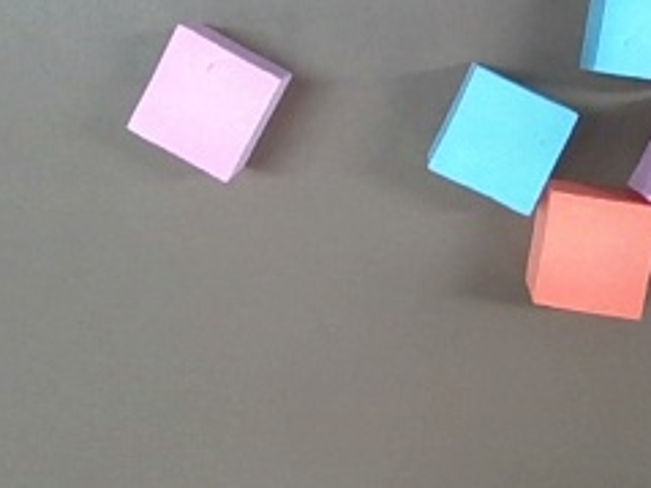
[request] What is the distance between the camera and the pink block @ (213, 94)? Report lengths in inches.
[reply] The depth is 21.8 in.
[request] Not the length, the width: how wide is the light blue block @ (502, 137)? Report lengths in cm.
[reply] Approximately 6.0 cm.
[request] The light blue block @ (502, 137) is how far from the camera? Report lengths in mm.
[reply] Maybe 553 mm.
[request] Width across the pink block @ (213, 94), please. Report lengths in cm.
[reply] Approximately 6.2 cm.
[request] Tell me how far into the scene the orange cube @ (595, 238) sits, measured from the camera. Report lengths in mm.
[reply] The camera is 562 mm from the orange cube @ (595, 238).
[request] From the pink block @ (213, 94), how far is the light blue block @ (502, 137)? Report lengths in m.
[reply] That's roughly 0.153 m.
